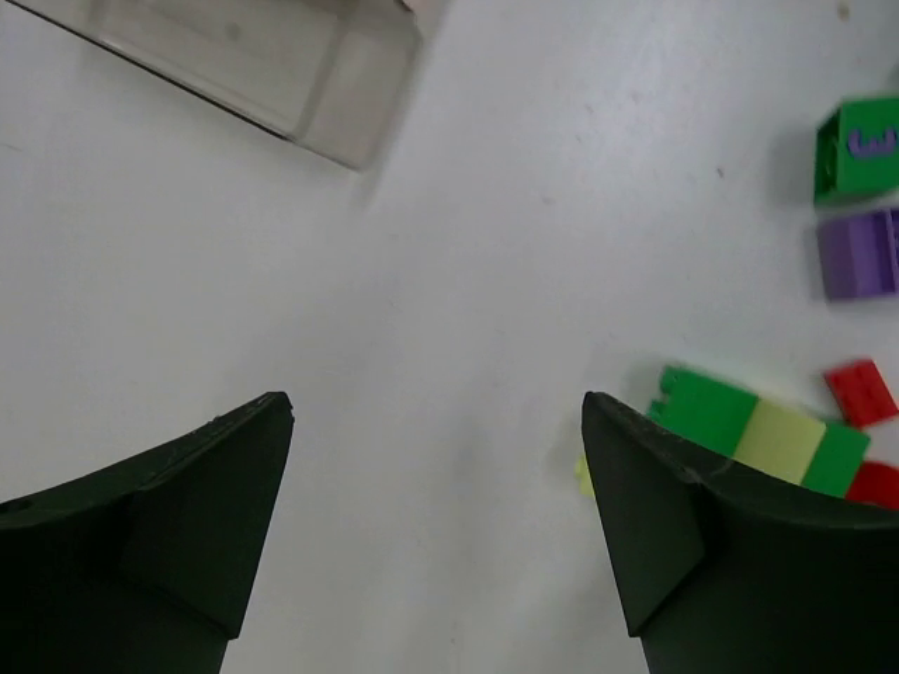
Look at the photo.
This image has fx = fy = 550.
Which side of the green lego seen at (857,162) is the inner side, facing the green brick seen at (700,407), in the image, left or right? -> left
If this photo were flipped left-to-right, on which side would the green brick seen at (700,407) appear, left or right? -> left
